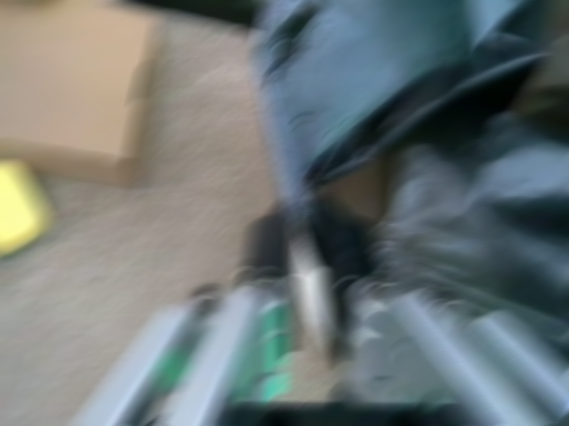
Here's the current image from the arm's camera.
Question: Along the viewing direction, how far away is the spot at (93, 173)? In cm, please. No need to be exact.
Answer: 34 cm

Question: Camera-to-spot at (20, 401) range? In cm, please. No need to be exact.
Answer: 29 cm

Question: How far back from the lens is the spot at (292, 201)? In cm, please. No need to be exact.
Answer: 13 cm

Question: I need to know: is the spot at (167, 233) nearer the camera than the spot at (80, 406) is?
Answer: no

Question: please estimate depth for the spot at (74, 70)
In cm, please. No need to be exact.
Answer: 34 cm

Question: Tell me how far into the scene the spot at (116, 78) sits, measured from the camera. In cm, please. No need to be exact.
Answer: 35 cm

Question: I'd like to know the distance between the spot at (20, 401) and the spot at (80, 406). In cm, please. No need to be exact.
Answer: 5 cm

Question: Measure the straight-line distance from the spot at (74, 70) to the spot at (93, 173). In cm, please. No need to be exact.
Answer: 9 cm

